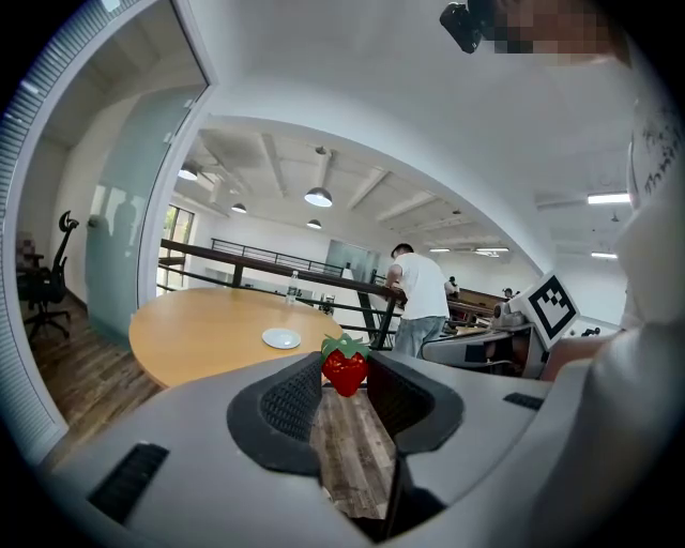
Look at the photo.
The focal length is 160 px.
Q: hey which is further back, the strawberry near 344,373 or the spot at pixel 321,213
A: spot at pixel 321,213
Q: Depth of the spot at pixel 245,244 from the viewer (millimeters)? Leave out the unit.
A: 6219
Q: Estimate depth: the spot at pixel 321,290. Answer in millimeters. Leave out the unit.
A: 6664
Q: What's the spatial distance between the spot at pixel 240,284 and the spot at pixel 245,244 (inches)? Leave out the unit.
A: 242.3
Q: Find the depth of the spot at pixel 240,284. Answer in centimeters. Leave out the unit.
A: 116.6
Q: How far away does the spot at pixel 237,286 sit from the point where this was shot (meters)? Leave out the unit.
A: 1.140
